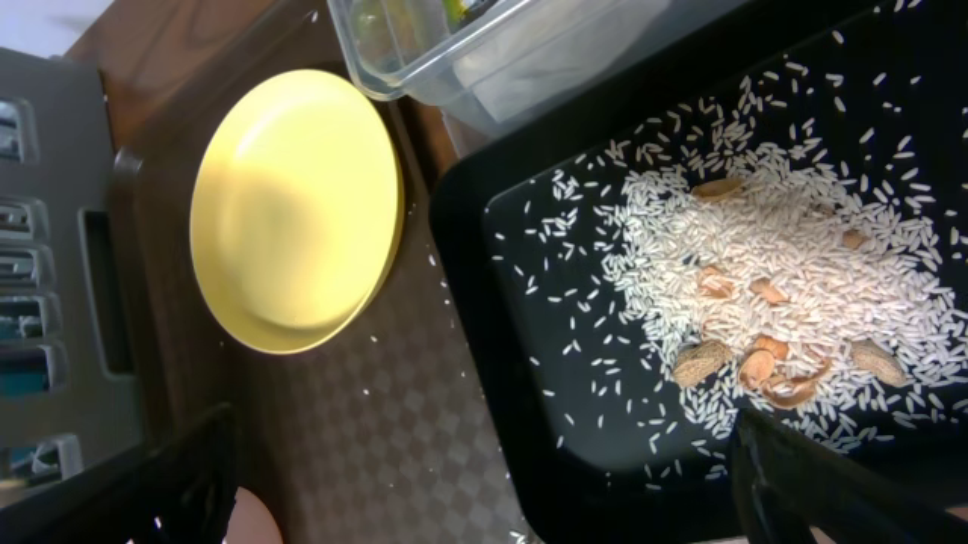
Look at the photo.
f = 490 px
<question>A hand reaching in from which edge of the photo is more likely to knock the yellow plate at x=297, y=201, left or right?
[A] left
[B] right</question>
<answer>A</answer>
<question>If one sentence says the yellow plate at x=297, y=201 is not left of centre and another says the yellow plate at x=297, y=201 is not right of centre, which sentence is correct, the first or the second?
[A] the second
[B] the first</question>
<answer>A</answer>
